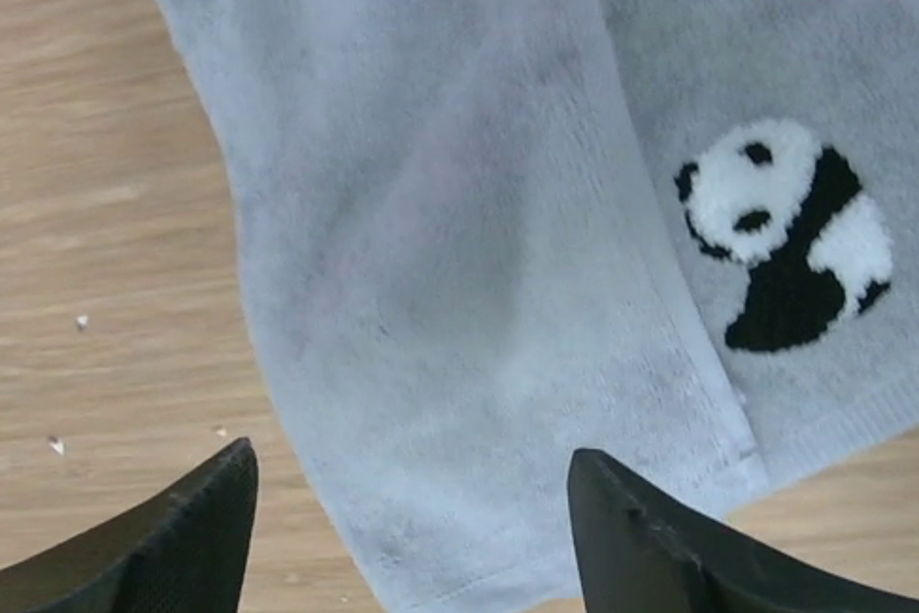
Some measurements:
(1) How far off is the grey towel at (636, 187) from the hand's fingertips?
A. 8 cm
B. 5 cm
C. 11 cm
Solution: C. 11 cm
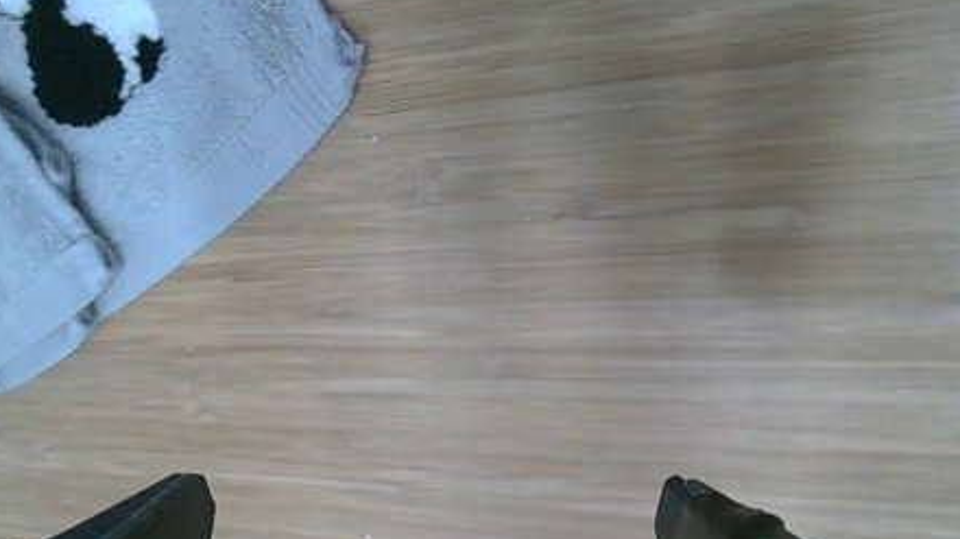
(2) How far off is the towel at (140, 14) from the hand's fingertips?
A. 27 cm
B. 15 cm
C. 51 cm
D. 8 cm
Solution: B. 15 cm
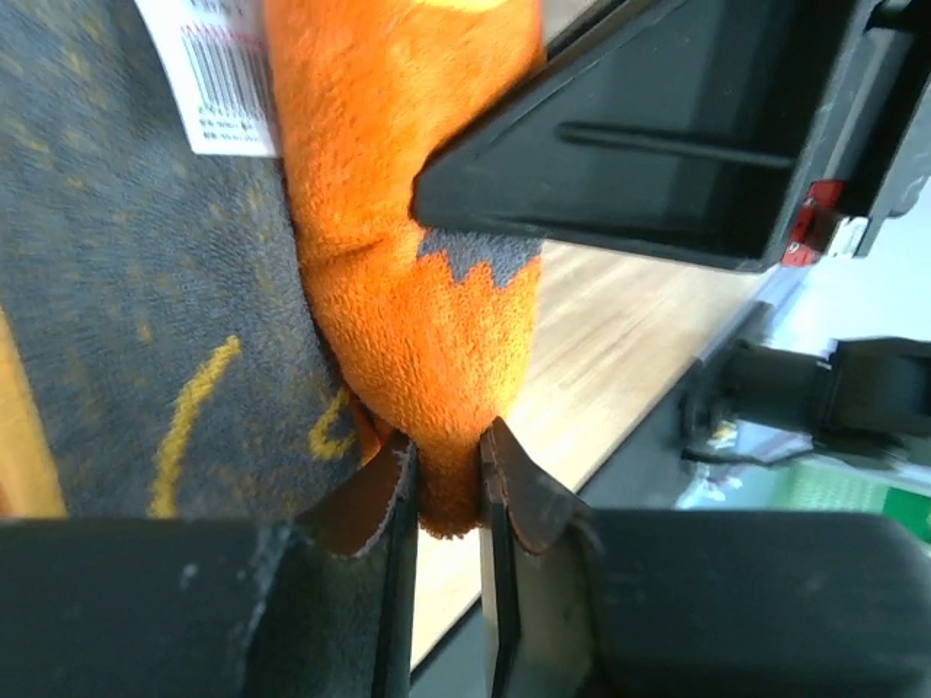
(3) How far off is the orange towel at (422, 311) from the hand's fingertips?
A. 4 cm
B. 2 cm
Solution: A. 4 cm
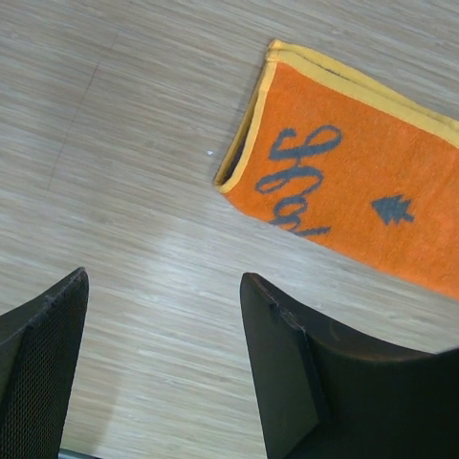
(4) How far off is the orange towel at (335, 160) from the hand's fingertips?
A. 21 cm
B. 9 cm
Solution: A. 21 cm
